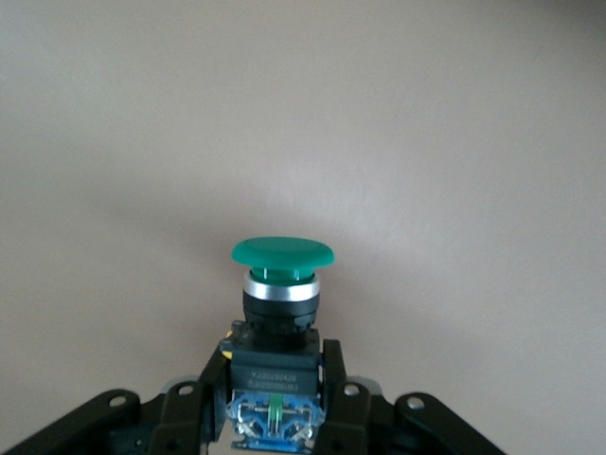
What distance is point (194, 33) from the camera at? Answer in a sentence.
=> I'd say 28.1 cm.
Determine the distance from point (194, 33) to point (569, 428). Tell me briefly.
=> Around 42.4 cm, point to point.
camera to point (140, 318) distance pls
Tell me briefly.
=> Around 28.7 cm.
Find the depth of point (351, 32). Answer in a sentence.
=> I'd estimate 27.8 cm.
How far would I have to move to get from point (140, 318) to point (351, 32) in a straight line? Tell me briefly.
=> Close to 27.6 cm.
